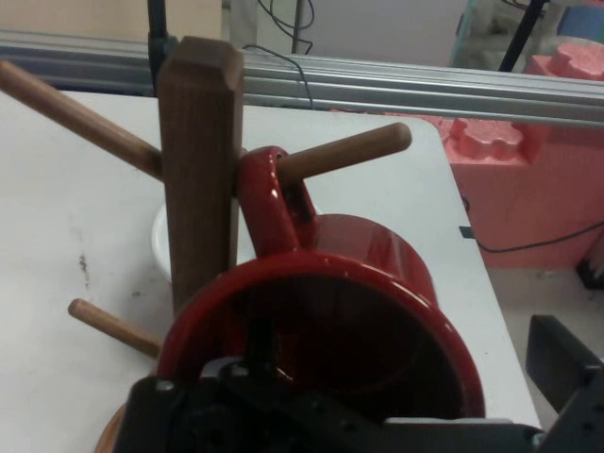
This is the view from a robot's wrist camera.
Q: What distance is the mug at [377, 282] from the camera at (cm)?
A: About 16.5 centimetres from the camera.
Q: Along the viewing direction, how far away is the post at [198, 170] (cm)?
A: I'd say 18.2 centimetres.
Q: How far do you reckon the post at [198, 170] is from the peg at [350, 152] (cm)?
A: Roughly 4.9 centimetres.
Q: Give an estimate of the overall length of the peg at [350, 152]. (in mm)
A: Estimated 45 millimetres.
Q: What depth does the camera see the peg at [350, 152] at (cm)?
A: 18.3 centimetres or so.
